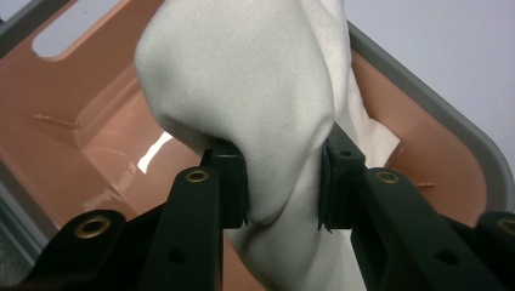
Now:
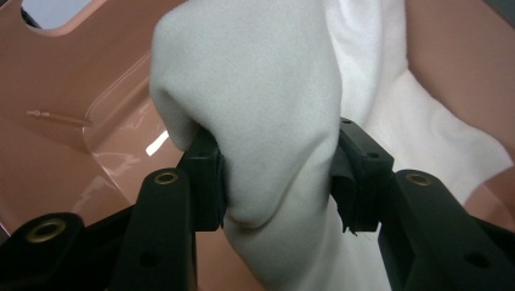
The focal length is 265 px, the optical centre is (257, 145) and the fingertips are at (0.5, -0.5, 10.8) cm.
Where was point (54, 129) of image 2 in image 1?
[53, 130]
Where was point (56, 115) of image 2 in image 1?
[55, 119]
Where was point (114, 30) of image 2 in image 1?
[97, 56]
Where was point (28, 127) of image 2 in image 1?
[35, 127]
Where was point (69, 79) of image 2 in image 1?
[64, 92]
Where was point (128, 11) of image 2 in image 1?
[106, 42]
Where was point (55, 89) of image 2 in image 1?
[54, 99]
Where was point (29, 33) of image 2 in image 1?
[36, 60]
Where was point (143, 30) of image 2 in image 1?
[120, 56]
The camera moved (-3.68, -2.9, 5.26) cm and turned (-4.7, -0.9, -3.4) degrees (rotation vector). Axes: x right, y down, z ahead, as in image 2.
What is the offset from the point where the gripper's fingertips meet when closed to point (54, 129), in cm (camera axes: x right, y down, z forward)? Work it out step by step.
Same point in image 1: (53, 130)
Lens distortion: small
Corrected for the turn = (53, 130) rotated by (4.7, 0.9, 3.4) degrees = (59, 96)
Disparity in y = 96 - 129 = -33 px
Pixels from centre = 96 - 145 = -49 px
Depth = (focal length * move down - pixels from centre * move ahead) / disparity = (265 * (-2.9) - (-49) * 5.26) / (-33) = (-768.5 - (-257.74)) / (-33) = -510.76 / (-33) = 15.5 cm
Right of the camera ≈ -12.1 cm
Down from the camera ≈ -1.0 cm
From the fingertips = (right, down, depth) - fingertips = (-12.1, -1.0, 15.5) - (0.5, -0.5, 10.8) = (-12.6, -0.5, 4.7) cm
Between the fingers? no
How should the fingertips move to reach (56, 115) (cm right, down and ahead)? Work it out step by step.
Same point in image 1: (55, 119)
Lens distortion: small
Corrected for the turn = (55, 119) rotated by (4.7, 0.9, 3.4) degrees = (61, 85)
Disparity in y = 85 - 115 = -30 px
Pixels from centre = 85 - 145 = -60 px
Depth = (focal length * move down - pixels from centre * move ahead) / disparity = (265 * (-2.9) - (-60) * 5.26) / (-30) = (-768.5 - (-315.6)) / (-30) = -452.9 / (-30) = 15.1 cm
Right of the camera = (x - centre x) * depth / focal length = (56 - 257) * 15.1 / 265 = -11.5 cm
Down from the camera = (y - centre y) * depth / focal length = (115 - 145) * 15.1 / 265 = -1.7 cm
From the fingertips = (right, down, depth) - fingertips = (-11.5, -1.7, 15.1) - (0.5, -0.5, 10.8) = (-12.0, -1.2, 4.3) cm
Between the fingers? no
